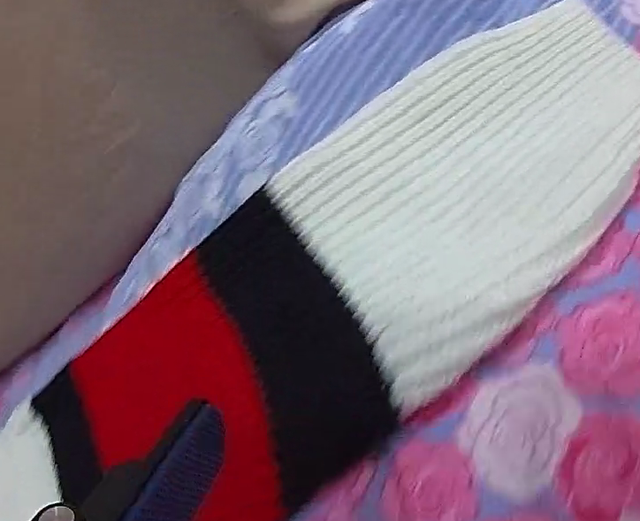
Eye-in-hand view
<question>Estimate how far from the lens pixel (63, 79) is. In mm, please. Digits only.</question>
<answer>309</answer>
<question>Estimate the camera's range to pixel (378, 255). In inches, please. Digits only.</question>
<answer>8.3</answer>
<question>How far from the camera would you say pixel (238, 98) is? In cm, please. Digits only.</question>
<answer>35.2</answer>
